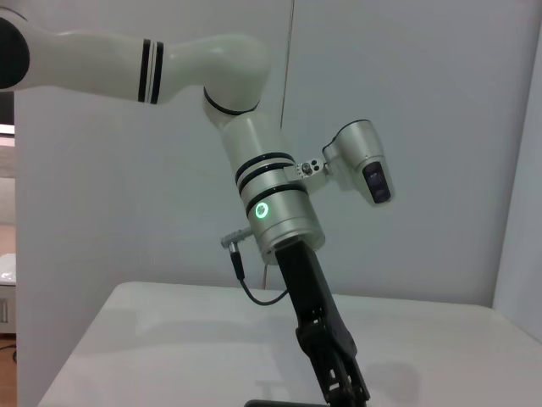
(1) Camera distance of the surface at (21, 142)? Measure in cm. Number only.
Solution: 77.0
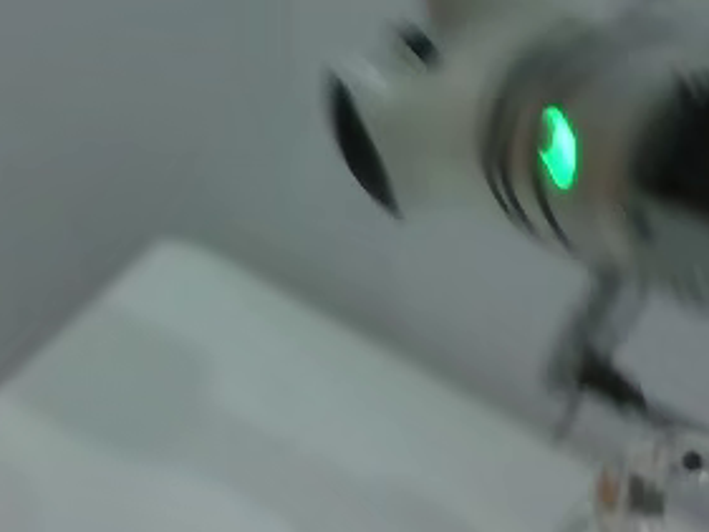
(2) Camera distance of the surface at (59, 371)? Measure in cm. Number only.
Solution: 58.5
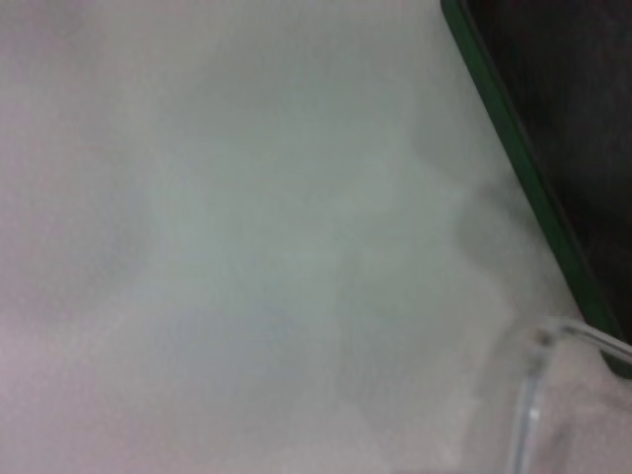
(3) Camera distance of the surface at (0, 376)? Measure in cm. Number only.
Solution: 21.2
